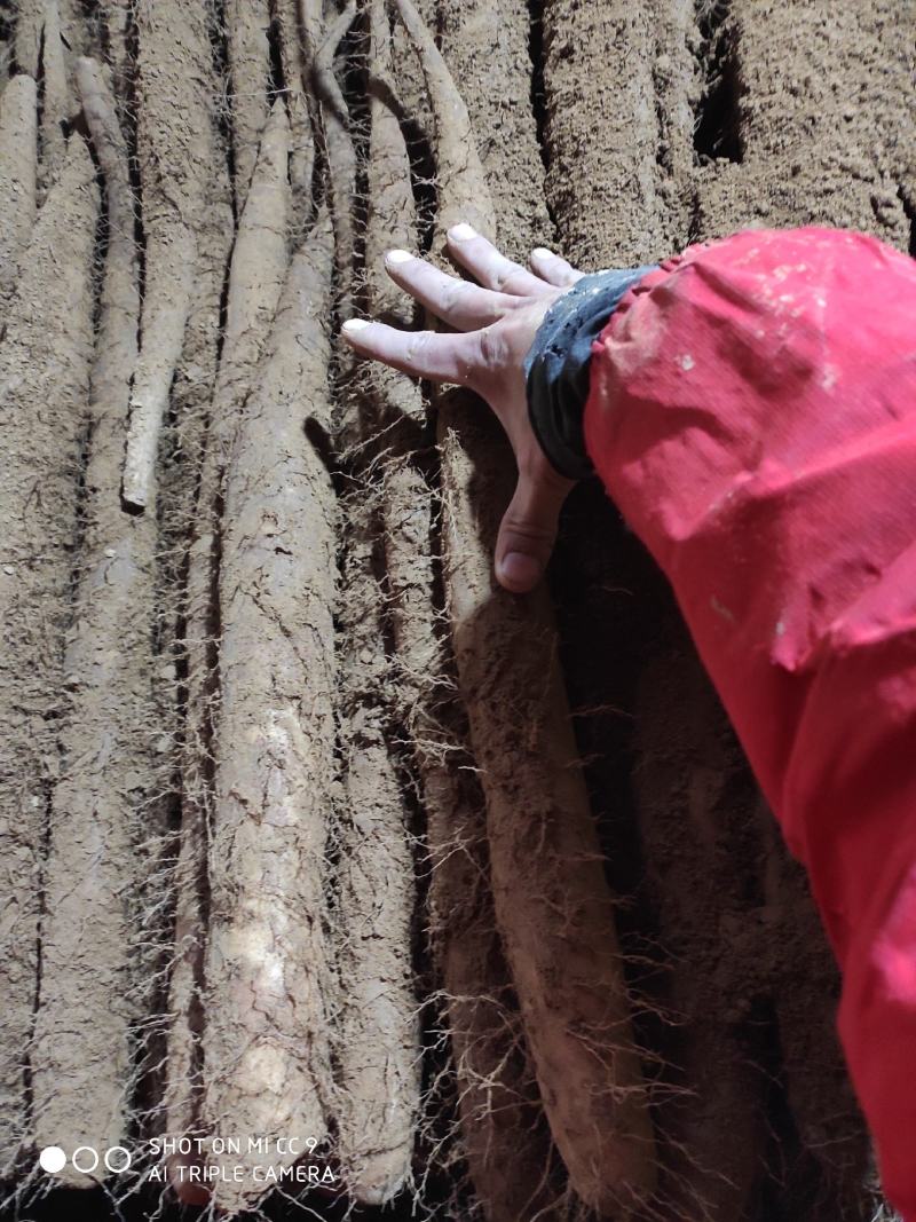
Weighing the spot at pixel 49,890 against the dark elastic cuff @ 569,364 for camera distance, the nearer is the dark elastic cuff @ 569,364.
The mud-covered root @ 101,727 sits 26.7 inches from the camera.
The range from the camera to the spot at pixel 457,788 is 24.4 inches.
